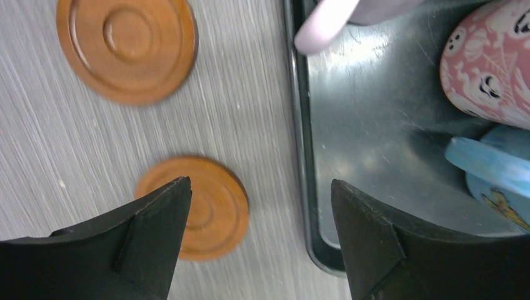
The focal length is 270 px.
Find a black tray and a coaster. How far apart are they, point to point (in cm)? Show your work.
Black tray: at (378, 120), depth ≈ 22.7 cm
Coaster: at (127, 39), depth ≈ 21.2 cm
Difference in the image plane ≈ 21.4 cm
Depth difference = 22.7 − 21.2 = 1.5 cm
Distance = √(difference in the image plane² + depth difference²) = √(21.4² + 1.5²) = 21.5 cm
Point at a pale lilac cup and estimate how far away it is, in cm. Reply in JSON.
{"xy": [334, 12], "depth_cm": 13.6}
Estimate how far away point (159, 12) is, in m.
0.203
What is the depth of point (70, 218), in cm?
27.3
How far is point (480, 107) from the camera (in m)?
0.179
